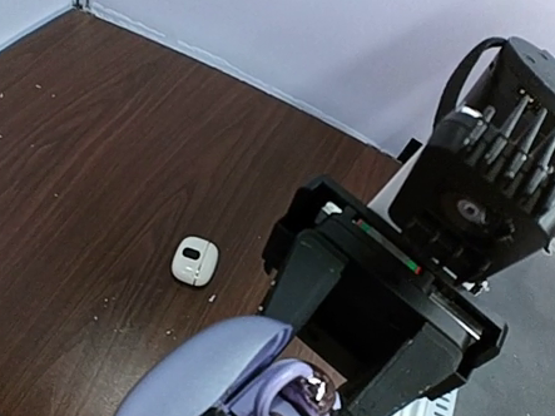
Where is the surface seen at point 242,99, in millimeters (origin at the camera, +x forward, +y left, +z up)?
(651, 55, 171)

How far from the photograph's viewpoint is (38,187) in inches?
17.80

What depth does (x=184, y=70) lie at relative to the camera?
2.162 ft

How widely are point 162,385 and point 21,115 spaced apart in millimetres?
558

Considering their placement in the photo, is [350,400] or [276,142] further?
[276,142]

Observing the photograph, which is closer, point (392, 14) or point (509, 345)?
point (509, 345)

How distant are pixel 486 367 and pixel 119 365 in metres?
0.445

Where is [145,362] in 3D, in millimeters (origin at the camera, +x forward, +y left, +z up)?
(378, 128, -150)

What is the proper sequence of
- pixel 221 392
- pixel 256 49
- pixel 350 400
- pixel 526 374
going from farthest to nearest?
pixel 256 49
pixel 526 374
pixel 350 400
pixel 221 392

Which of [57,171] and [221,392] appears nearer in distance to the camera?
[221,392]

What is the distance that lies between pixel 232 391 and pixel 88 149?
48.5cm

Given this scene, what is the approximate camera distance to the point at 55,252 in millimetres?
413

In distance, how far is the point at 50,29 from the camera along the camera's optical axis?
0.638 meters

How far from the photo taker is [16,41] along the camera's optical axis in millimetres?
596

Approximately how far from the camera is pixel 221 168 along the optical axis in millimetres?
553

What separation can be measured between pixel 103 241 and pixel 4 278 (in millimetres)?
120

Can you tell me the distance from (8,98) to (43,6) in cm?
25.5

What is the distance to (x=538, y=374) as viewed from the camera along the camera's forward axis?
1.625 ft

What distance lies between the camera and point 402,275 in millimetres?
143

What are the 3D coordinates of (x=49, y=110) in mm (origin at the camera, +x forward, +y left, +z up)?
(526, 322, 137)

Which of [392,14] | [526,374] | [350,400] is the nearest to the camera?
[350,400]

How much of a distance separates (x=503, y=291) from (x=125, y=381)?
1.737 ft

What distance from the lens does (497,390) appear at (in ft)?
1.521
